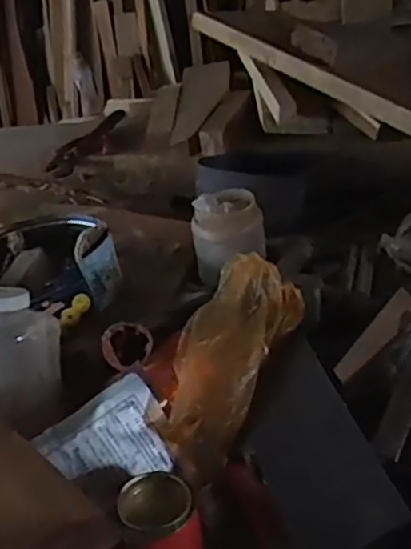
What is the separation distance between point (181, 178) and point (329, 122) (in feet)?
0.995

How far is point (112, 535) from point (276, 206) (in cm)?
70.3

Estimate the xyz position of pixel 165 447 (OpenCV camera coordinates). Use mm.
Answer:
(-42, 181, 641)

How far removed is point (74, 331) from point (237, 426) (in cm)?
30.3

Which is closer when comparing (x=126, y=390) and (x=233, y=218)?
(x=126, y=390)

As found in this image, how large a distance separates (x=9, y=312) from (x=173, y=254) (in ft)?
1.094

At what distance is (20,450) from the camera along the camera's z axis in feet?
1.917

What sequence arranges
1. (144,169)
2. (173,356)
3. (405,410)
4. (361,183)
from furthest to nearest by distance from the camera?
(144,169) > (361,183) > (173,356) > (405,410)

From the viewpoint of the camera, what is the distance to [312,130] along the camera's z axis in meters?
1.162

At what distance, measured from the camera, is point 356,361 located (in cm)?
68.0

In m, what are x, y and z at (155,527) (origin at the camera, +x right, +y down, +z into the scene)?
(-0.045, 0.226, 0.543)

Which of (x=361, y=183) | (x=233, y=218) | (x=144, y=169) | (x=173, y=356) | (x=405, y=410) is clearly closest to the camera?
(x=405, y=410)

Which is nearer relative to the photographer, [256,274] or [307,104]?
[256,274]

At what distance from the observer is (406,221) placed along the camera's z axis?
0.946 m

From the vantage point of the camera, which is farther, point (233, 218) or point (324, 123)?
point (324, 123)

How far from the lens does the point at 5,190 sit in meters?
1.406

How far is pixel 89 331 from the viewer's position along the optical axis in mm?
840

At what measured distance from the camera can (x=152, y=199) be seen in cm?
127.6

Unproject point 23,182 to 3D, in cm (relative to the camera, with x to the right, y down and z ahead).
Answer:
(-39.5, -20.0, 136.5)

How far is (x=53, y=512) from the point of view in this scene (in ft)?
1.760

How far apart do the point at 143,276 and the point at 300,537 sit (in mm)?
462

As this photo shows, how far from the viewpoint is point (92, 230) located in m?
0.870

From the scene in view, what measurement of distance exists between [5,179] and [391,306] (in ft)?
3.153
